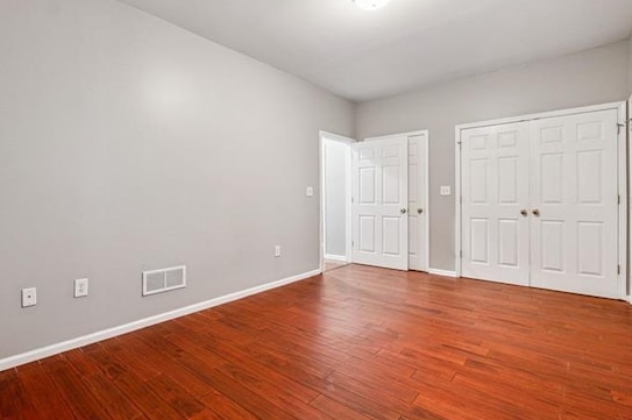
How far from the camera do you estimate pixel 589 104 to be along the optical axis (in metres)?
3.65

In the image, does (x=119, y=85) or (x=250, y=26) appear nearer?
(x=119, y=85)

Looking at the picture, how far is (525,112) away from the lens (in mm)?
3994

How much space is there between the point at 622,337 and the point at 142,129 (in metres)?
4.20

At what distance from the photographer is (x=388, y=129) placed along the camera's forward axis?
5.07 meters

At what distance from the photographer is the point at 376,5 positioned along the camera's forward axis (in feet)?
7.82

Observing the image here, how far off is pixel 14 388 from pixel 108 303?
751 millimetres

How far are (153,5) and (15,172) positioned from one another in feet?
5.54

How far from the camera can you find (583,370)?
2.14 m

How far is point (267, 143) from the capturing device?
380cm

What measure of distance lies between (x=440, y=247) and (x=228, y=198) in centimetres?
307

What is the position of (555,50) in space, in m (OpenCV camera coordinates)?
(2.63, -1.77, 3.61)

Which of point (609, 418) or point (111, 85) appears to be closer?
point (609, 418)

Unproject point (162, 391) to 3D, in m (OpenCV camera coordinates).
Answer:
(-0.88, 1.04, 1.79)

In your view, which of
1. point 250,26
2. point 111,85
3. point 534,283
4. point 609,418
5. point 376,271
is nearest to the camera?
point 609,418

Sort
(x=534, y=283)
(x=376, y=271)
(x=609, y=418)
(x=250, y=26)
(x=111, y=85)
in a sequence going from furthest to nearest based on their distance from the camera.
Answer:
(x=376, y=271), (x=534, y=283), (x=250, y=26), (x=111, y=85), (x=609, y=418)

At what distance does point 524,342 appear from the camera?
8.28 feet

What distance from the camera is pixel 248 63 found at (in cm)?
353

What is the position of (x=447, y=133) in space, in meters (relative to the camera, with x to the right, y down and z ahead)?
(1.82, -1.08, 4.52)

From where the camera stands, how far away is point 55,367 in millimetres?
2009

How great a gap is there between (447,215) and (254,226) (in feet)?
8.96

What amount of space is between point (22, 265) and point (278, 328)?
1895 mm
